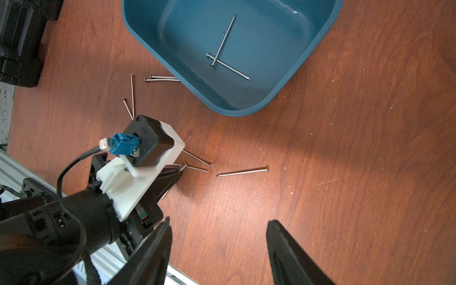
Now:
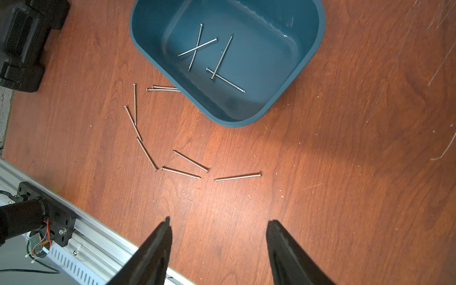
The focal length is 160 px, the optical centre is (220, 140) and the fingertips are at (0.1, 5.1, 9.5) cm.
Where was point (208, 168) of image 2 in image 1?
[210, 162]
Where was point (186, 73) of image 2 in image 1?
[184, 59]
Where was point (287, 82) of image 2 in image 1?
[296, 65]
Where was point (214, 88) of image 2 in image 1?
[215, 75]
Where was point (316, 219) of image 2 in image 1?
[330, 218]
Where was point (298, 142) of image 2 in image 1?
[309, 133]
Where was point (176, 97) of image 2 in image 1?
[175, 86]
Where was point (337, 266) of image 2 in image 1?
[354, 269]
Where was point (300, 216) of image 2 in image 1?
[312, 215]
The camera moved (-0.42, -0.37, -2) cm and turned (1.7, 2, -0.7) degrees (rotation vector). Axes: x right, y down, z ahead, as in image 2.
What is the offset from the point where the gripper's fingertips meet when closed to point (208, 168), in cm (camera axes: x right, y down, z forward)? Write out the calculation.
Match in image 1: (210, 162)
Lens distortion: small
Corrected for the turn = (210, 162) rotated by (-1.7, -2, 0.7) degrees = (204, 167)
Disparity in x = 204 - 208 = -4 px, too small to triangulate
Depth by eye ≈ 26.0 cm
Right of the camera ≈ -2.0 cm
Down from the camera ≈ 4.2 cm
From the fingertips = (right, down, depth) - fingertips = (-2.0, 4.2, 26.0) - (0.1, 5.1, 9.5) = (-2.1, -0.9, 16.5) cm
Between the fingers? no
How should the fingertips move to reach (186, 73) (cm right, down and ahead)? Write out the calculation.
Match in image 1: (184, 59)
Lens distortion: small
Corrected for the turn = (184, 59) rotated by (-1.7, -2, 0.7) degrees = (180, 64)
Disparity in y = 64 - 73 = -9 px, too small to triangulate
Depth by eye ≈ 27.2 cm
Right of the camera ≈ -5.9 cm
Down from the camera ≈ -10.6 cm
From the fingertips = (right, down, depth) - fingertips = (-5.9, -10.6, 27.2) - (0.1, 5.1, 9.5) = (-6.0, -15.7, 17.7) cm
Between the fingers? no
